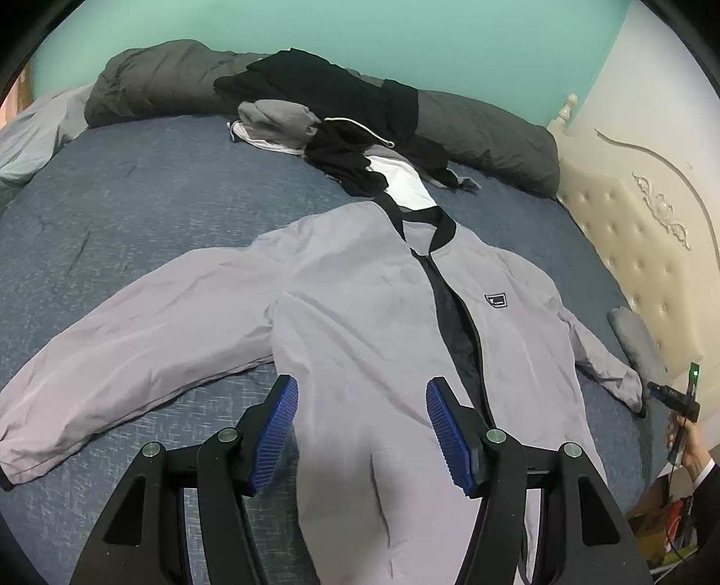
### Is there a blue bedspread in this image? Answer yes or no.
Yes

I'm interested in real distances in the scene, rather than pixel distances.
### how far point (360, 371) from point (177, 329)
192 millimeters

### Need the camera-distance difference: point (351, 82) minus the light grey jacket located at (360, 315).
249 millimeters

